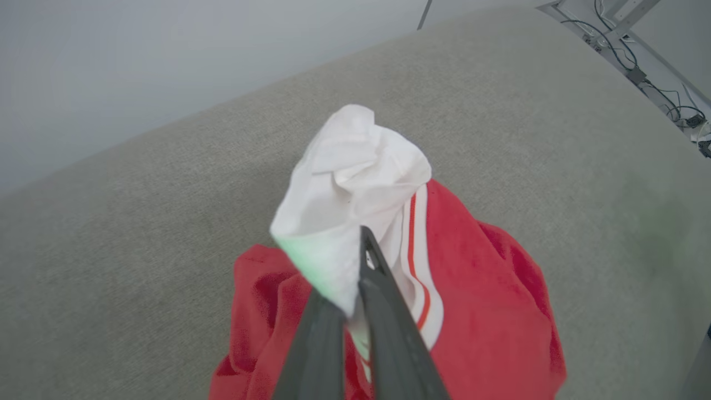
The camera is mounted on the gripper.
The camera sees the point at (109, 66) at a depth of 28.2 centimeters.
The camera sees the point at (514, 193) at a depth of 28.4 centimeters.
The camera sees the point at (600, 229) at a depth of 29.4 centimeters.
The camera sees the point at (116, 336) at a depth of 17.6 centimeters.
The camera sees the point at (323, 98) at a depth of 29.7 centimeters.
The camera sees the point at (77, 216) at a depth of 20.5 centimeters.
